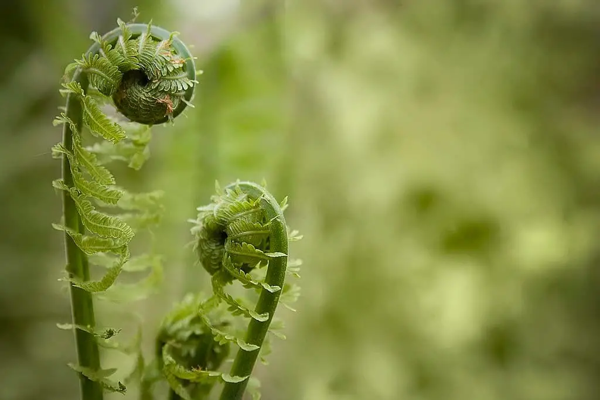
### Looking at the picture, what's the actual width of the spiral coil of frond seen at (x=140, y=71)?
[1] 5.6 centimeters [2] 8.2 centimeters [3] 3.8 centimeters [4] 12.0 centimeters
[3]

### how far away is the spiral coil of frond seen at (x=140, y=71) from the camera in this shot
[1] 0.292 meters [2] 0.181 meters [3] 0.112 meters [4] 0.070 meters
[1]

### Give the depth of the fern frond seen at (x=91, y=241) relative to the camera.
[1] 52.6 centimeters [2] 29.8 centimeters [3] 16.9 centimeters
[2]

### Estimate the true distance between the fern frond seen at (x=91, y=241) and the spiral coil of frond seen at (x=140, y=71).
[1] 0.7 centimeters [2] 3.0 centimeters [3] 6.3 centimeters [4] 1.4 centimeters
[3]

